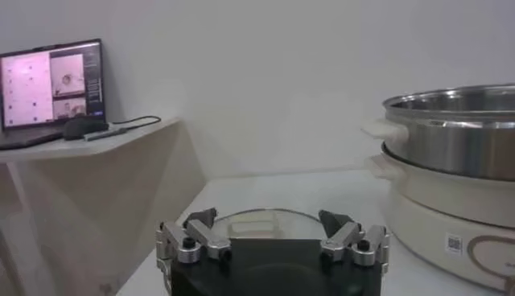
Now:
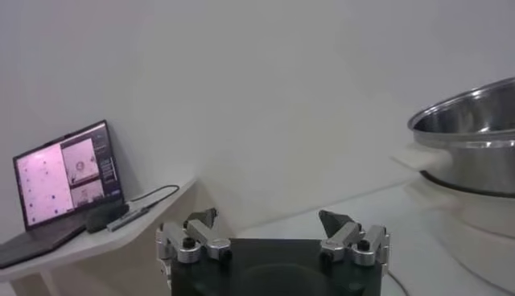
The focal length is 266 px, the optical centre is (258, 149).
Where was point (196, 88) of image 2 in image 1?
[199, 28]
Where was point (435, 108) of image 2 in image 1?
[412, 98]
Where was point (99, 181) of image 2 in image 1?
[83, 98]
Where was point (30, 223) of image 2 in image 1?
[6, 124]
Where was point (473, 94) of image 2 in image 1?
[447, 93]
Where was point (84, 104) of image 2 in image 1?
[81, 18]
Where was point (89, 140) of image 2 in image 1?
[80, 55]
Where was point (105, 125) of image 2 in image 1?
[99, 44]
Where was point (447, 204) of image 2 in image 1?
[394, 175]
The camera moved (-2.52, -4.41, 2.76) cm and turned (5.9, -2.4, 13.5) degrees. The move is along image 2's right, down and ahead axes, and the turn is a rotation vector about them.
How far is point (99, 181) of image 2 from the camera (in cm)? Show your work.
In image 1: (83, 98)
Lens distortion: small
With the camera's turn undone = (83, 98) rotated by (-5.9, 2.4, -13.5) degrees = (96, 166)
Shift in y = 166 - 181 = -15 px
Pixels from centre = 166 - 149 = 17 px
Depth = (focal length × move down - pixels from centre × move ahead) / shift = (266 × (-4.41) - 17 × 2.76) / (-15) = (-1173.06 - 46.92) / (-15) = -1219.98 / (-15) = 81.3 cm
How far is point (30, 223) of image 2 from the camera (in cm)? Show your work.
In image 1: (6, 124)
Lens distortion: small
With the camera's turn undone = (6, 124) rotated by (-5.9, 2.4, -13.5) degrees = (29, 208)
Shift in y = 208 - 223 = -15 px
Pixels from centre = 208 - 149 = 59 px
Depth = (focal length × move down - pixels from centre × move ahead) / shift = (266 × (-4.41) - 59 × 2.76) / (-15) = (-1173.06 - 162.84) / (-15) = -1335.9 / (-15) = 89.1 cm
